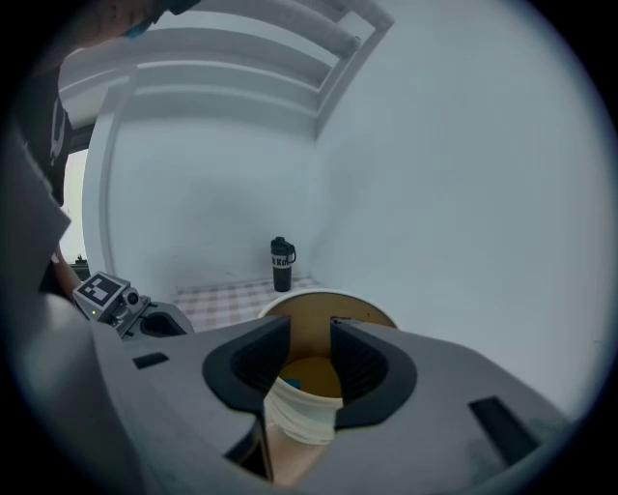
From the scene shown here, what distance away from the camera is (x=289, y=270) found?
56.4cm

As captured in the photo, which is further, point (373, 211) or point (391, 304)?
point (373, 211)

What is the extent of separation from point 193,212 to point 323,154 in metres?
0.610

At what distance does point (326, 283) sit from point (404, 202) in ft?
1.479

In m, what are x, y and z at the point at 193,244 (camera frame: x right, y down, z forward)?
(-0.474, -0.002, 0.501)

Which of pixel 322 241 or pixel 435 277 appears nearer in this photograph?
pixel 435 277

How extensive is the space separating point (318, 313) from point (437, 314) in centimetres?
29.3

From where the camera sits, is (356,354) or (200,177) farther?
(200,177)

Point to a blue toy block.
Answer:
(293, 383)

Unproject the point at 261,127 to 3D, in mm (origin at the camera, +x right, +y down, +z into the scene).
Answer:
(-219, -527, 531)

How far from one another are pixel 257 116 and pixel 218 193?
39.6 cm

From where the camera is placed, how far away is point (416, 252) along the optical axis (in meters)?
0.315

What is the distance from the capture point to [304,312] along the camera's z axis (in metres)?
0.232

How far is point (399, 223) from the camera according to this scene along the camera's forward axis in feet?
1.156

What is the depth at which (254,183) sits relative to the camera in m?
0.574

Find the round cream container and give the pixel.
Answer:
(300, 417)

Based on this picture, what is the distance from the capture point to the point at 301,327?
233 mm

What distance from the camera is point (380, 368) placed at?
5.1 cm

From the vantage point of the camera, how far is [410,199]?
0.318m
